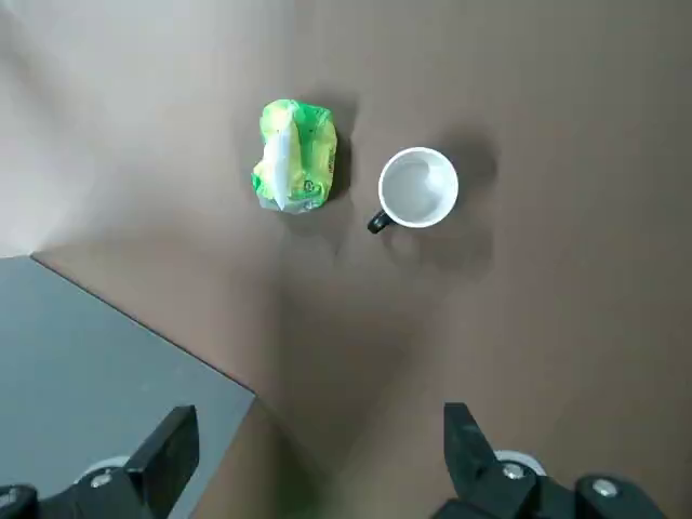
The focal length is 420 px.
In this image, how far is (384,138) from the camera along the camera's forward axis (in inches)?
22.61

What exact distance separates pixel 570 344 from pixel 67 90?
31.38 inches

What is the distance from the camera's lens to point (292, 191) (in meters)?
0.520

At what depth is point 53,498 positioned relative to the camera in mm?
96

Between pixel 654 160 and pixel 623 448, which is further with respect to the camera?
pixel 623 448

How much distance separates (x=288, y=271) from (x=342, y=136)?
204 mm

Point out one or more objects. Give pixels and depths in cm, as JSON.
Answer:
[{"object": "mug", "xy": [417, 188], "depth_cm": 57.4}, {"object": "tissue", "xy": [293, 156], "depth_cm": 51.5}]

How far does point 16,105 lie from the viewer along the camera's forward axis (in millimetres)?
587

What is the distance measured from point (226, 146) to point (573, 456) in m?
0.678

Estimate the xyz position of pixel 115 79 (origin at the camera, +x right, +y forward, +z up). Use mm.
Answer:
(-323, 577, 253)

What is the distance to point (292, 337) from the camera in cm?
61.2

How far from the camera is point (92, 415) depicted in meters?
0.421

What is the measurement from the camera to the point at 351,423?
0.624 m

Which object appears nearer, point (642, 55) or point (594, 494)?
point (594, 494)

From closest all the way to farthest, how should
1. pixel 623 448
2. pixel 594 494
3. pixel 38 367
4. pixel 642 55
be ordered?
pixel 594 494
pixel 38 367
pixel 642 55
pixel 623 448

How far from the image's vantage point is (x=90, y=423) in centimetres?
41.1

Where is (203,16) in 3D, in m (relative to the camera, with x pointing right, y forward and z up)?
(-0.194, 0.562, 0.331)

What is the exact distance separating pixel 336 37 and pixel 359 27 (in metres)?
0.033
